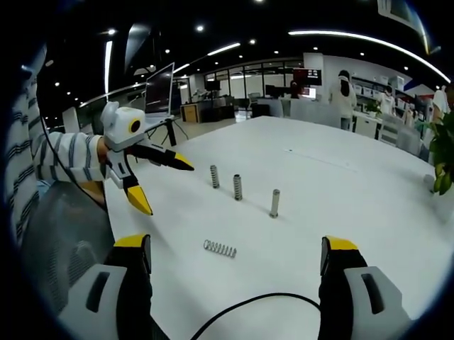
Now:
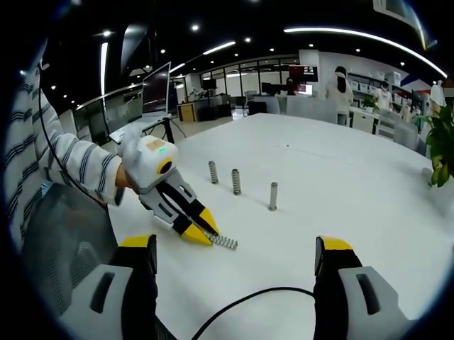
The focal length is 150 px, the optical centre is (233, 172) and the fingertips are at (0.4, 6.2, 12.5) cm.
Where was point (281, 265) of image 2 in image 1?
[282, 272]
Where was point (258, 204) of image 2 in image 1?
[259, 210]
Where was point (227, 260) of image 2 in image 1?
[226, 266]
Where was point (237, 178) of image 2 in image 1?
[239, 184]
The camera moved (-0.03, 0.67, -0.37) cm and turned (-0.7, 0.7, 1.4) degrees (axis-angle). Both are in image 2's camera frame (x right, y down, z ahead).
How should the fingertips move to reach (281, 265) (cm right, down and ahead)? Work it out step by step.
In image 1: (282, 272)
Lens distortion: too large to triangulate
Depth ≈ 17.4 cm
Right of the camera ≈ 6.9 cm
Down from the camera ≈ 13.2 cm
From the fingertips = (right, down, depth) − fingertips = (6.9, 13.2, 17.4) − (0.4, 6.2, 12.5) = (6.5, 7.0, 4.9) cm
Would closing now pinch that exact spot? no
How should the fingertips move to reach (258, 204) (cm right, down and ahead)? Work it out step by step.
In image 1: (259, 210)
Lens distortion: small
With the camera's turn undone = (259, 210) rotated by (0.7, -0.7, -1.4) degrees = (258, 207)
Disparity in y = 207 − 204 = 3 px, too small to triangulate
Depth ≈ 29.1 cm
Right of the camera ≈ 5.0 cm
Down from the camera ≈ 6.3 cm
From the fingertips = (right, down, depth) − fingertips = (5.0, 6.3, 29.1) − (0.4, 6.2, 12.5) = (4.6, 0.1, 16.6) cm
Would closing now pinch that exact spot? no
